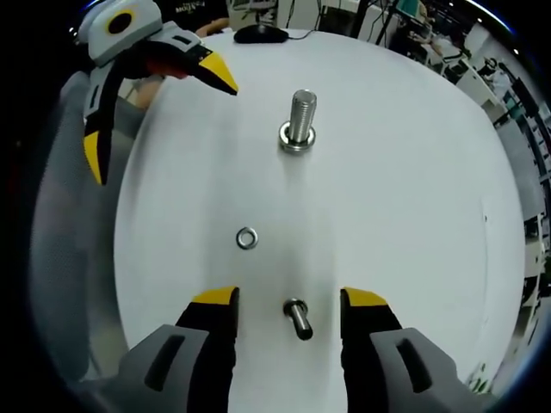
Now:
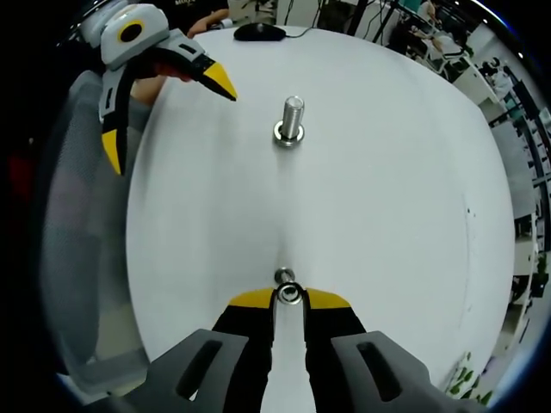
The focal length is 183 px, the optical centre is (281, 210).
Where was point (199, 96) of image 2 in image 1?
[197, 99]
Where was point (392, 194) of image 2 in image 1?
[411, 203]
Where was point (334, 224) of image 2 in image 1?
[352, 239]
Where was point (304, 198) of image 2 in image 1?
[317, 210]
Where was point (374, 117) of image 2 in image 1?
[387, 120]
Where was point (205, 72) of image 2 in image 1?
[201, 63]
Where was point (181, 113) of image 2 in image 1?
[177, 116]
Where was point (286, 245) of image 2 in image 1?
[297, 267]
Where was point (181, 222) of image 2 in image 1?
[173, 238]
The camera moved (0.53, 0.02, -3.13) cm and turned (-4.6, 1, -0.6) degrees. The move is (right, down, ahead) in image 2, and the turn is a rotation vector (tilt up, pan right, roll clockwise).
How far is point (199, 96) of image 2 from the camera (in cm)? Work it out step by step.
Match in image 1: (197, 99)
Lens distortion: too large to triangulate
Depth ≈ 21.9 cm
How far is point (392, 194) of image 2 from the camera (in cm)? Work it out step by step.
Match in image 1: (411, 203)
Lens distortion: too large to triangulate
Depth ≈ 21.0 cm
